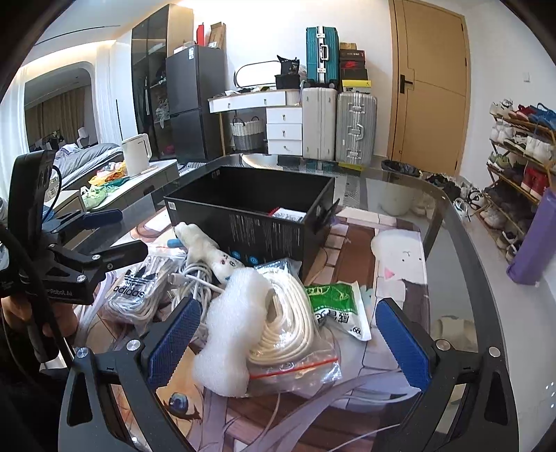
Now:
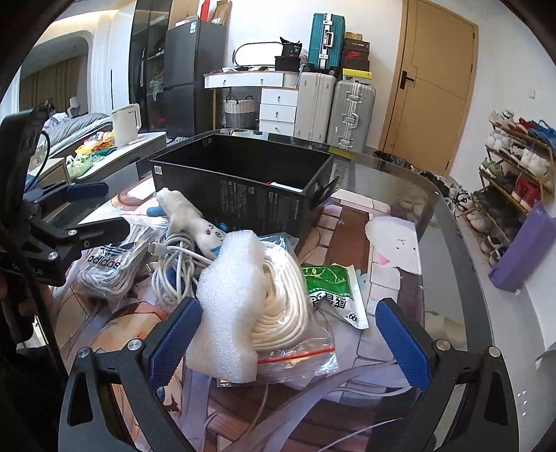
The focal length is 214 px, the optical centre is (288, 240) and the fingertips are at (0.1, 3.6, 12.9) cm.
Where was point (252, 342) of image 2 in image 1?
[262, 356]
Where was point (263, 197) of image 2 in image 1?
[268, 227]
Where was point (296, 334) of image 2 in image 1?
[302, 348]
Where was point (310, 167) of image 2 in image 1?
[313, 191]
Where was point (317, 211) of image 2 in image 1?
[322, 233]
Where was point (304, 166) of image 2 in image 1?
[307, 190]
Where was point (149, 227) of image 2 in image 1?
[169, 258]
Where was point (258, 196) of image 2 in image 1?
[264, 227]
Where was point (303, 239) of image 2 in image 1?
[309, 260]
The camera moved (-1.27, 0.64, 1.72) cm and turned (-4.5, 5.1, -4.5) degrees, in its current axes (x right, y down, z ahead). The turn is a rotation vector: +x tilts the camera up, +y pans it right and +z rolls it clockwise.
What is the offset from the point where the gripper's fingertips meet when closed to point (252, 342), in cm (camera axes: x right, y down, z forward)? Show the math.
Match in image 1: (262, 356)
Lens distortion: too large to triangulate
Depth by eye ≈ 11.9 cm
Right of the camera ≈ -2.2 cm
Down from the camera ≈ 6.2 cm
Offset = (right, down, depth) - fingertips = (-2.2, 6.2, 11.9) - (0.1, 3.6, 12.9) = (-2.3, 2.6, -1.0) cm
If I closed now, would that point be between the fingertips? no
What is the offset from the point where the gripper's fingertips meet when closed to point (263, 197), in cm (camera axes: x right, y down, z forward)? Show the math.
Match in image 1: (268, 227)
Lens distortion: small
With the camera's turn undone = (268, 227) rotated by (4.5, -5.1, 4.5) degrees = (250, 207)
Shift in x = 250 - 263 = -13 px
Pixels from centre = 250 - 288 = -38 px
Depth = (focal length * move right - pixels from centre * move ahead) / shift = (214 * (-1.27) - (-38) * 1.72) / (-13) = (-271.78 - (-65.36)) / (-13) = -206.42 / (-13) = 15.9 cm
Right of the camera = (x - centre x) * depth / focal length = (263 - 288) * 15.9 / 214 = -1.9 cm
Down from the camera = (y - centre y) * depth / focal length = (197 - 240) * 15.9 / 214 = -3.2 cm
Offset = (right, down, depth) - fingertips = (-1.9, -3.2, 15.9) - (0.1, 3.6, 12.9) = (-2.0, -6.8, 3.0) cm
If I closed now, would that point be between the fingertips? no
